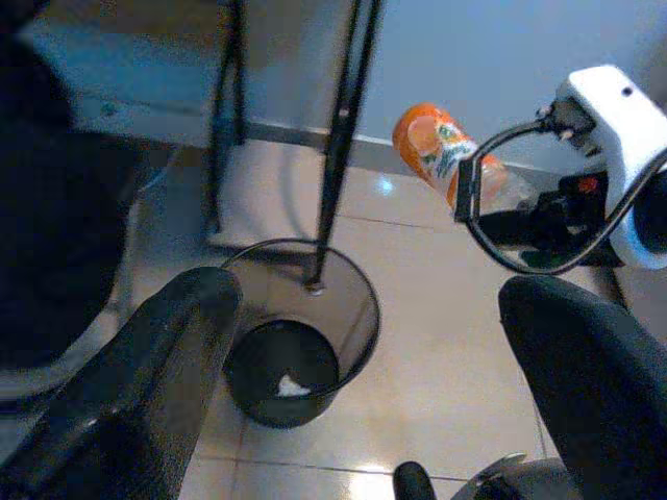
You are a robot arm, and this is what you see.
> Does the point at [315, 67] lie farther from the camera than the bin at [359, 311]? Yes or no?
Yes
